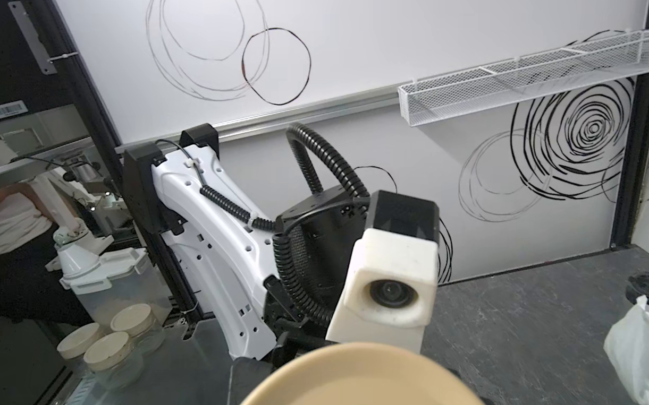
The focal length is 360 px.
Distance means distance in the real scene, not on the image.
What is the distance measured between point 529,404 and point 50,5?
3.113ft

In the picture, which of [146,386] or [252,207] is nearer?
[252,207]

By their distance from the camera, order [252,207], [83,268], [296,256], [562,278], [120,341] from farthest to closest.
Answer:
[83,268] → [120,341] → [562,278] → [252,207] → [296,256]

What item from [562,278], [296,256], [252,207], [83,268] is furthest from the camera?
[83,268]

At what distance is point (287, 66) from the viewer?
26.70 inches

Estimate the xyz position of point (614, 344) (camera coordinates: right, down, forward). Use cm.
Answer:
(24.2, 11.0, 26.1)

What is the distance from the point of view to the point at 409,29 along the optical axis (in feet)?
2.129

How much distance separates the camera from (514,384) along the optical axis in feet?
1.649

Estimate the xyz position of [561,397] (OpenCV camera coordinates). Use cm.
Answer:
(35.0, 26.9, 46.4)

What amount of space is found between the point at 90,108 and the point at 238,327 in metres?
0.489

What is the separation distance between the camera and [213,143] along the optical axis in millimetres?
406

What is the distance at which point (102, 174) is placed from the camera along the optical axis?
0.937 m

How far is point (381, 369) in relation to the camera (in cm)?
8.3

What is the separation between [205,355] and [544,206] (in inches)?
31.34

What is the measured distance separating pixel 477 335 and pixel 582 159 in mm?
428

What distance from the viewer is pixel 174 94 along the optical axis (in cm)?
70.4

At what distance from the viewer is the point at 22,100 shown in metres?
0.792

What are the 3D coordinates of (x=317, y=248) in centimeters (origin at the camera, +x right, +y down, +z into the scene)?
(-0.3, 2.9, 23.4)

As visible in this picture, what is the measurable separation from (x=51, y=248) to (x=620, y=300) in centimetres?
184.1

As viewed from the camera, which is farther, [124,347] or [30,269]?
[30,269]

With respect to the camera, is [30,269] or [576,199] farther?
[30,269]

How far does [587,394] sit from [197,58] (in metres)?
0.807

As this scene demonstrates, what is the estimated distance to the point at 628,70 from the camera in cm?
58.5
